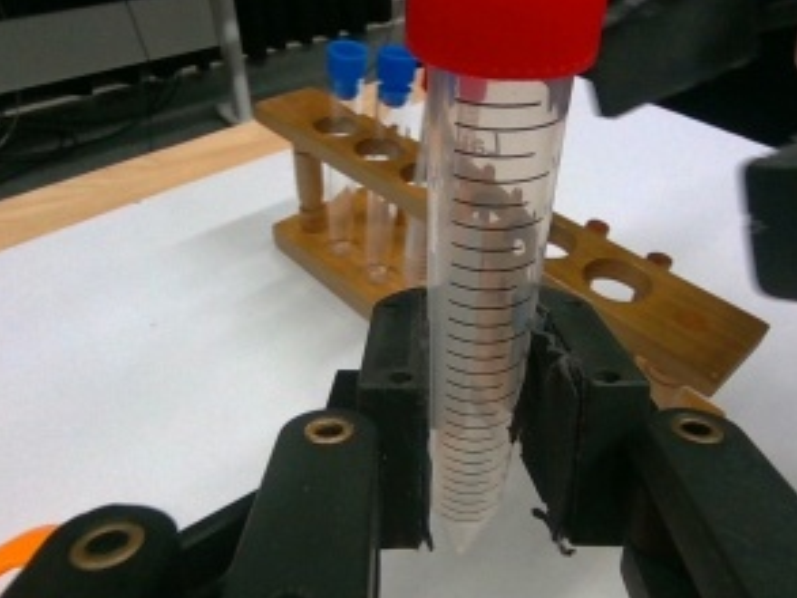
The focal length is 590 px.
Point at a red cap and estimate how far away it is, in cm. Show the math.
Pixel: (507, 36)
Endpoints: (406, 35), (599, 35)
Size in pixels = 599 - 406 = 193 px
Real size ≈ 1.9 cm
Depth = focal length · real size / size in pixels = 590 · 1.9 / 193 = 5.8 cm
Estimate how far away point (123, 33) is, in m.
1.492
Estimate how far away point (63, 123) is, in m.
1.796
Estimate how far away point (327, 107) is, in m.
0.287
